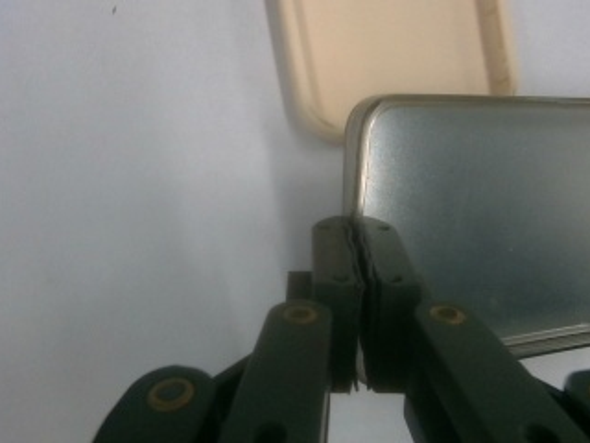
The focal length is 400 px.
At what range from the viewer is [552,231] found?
0.320ft

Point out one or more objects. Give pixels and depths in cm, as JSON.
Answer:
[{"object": "grey phone shell", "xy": [520, 213], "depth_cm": 9.5}]

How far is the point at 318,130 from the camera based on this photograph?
14.1cm

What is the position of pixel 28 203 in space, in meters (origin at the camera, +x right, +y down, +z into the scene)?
(-0.085, -0.006, 0.131)

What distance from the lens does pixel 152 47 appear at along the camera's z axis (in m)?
0.135

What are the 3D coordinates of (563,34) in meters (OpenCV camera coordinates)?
(0.107, -0.075, 0.154)

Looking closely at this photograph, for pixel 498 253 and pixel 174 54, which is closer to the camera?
pixel 498 253

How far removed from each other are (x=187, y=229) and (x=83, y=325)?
0.148 feet

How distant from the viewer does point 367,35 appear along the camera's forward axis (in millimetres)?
144

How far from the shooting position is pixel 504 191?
9.4cm

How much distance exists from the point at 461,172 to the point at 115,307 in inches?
4.48

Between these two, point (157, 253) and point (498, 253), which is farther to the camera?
point (157, 253)

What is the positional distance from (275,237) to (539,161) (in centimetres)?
8.3

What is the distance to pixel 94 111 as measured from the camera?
0.133 meters

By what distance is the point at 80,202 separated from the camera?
5.21 inches

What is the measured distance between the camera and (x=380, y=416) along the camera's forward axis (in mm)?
145

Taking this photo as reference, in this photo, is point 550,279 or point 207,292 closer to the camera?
point 550,279

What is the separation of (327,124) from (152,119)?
0.059m
